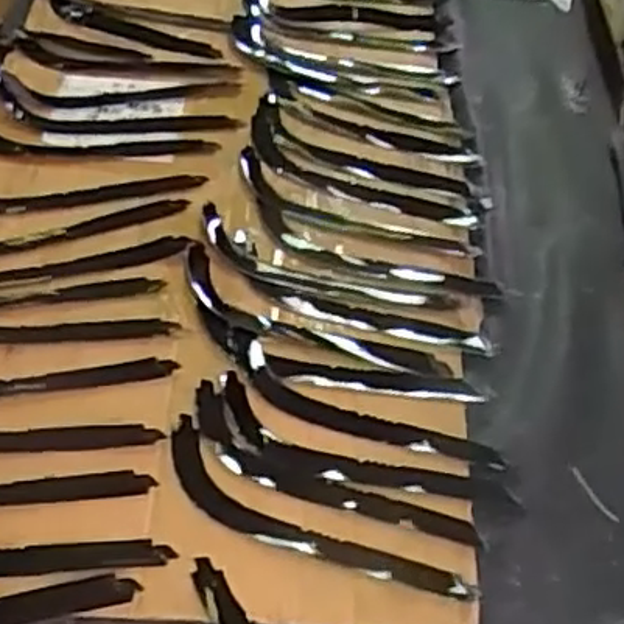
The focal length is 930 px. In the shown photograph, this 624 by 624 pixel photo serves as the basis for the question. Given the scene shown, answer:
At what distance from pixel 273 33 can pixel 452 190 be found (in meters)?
0.28

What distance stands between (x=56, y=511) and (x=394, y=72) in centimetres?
51.3

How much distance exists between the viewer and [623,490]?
0.62 meters

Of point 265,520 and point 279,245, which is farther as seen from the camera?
point 279,245

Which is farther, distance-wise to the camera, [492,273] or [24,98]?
[24,98]

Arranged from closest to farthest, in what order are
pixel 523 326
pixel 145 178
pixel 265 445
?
pixel 265 445
pixel 523 326
pixel 145 178

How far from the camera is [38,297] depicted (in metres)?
0.67

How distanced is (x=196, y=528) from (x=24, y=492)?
111 millimetres

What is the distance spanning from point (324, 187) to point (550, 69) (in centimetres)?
27.7

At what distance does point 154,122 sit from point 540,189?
343 mm

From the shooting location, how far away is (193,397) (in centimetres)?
62.9

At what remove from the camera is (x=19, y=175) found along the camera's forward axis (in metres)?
0.78

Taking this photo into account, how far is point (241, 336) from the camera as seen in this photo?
2.200 feet

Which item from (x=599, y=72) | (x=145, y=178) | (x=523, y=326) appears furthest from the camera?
(x=599, y=72)

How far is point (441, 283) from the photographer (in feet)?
2.31

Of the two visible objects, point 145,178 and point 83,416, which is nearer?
point 83,416

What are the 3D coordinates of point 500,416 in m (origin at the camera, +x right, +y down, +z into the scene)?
(0.130, 0.072, 0.642)

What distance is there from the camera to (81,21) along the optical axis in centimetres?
90.3

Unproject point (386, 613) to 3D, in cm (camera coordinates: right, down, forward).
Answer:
(4.4, 17.7, 54.5)

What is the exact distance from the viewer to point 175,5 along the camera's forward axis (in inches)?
36.67

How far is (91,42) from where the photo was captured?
88.5 cm

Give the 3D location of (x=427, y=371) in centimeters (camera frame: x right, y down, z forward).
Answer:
(8.1, 4.2, 65.6)

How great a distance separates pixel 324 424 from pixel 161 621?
166 mm
